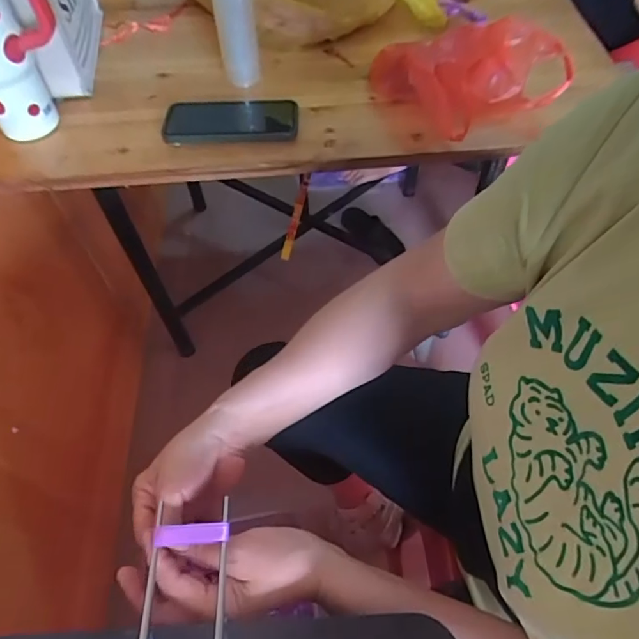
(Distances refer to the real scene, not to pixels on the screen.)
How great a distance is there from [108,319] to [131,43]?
1.972 feet

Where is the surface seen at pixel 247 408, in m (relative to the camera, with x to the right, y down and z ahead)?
(-0.062, 0.076, 0.431)

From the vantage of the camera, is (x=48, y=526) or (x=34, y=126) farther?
(x=48, y=526)

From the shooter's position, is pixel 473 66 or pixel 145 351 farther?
pixel 145 351

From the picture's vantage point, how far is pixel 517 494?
32.3 centimetres

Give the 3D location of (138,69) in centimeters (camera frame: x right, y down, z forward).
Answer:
(-26.2, -36.3, 73.1)

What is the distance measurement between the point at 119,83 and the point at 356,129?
0.347 meters

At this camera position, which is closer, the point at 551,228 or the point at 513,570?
the point at 551,228

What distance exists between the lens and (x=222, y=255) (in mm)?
1590

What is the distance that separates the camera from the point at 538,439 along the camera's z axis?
30.6 cm

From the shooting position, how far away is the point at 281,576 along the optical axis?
343 millimetres

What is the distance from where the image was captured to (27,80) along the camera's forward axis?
1.941ft

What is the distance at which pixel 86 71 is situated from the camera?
0.696 metres

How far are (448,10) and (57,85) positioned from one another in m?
0.576

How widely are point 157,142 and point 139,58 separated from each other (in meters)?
0.217

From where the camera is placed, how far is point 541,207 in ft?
0.935

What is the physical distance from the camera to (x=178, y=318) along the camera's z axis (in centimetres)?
123.7

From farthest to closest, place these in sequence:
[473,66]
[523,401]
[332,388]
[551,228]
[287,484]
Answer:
[287,484]
[473,66]
[332,388]
[523,401]
[551,228]

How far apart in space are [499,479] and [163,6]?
906 millimetres

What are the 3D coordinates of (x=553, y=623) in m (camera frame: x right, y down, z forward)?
(0.131, 0.170, 0.279)

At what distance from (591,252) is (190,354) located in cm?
117.7

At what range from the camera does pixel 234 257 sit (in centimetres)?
158.7

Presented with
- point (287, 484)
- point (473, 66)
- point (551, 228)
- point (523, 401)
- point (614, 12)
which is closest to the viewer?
point (551, 228)
